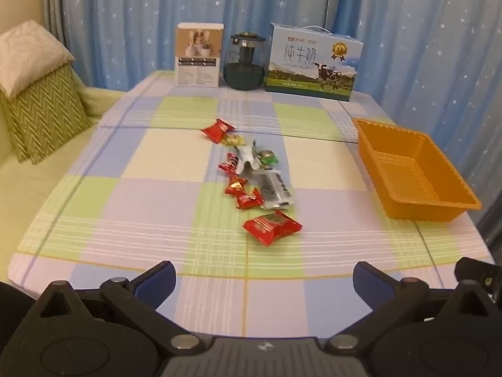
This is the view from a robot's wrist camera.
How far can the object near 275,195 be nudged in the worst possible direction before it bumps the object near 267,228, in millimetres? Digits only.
10
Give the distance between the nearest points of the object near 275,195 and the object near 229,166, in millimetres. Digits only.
29
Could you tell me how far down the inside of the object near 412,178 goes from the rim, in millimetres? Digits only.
65
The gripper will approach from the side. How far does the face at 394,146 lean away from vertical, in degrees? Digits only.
15
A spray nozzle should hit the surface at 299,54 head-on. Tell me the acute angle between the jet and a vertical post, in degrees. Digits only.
87
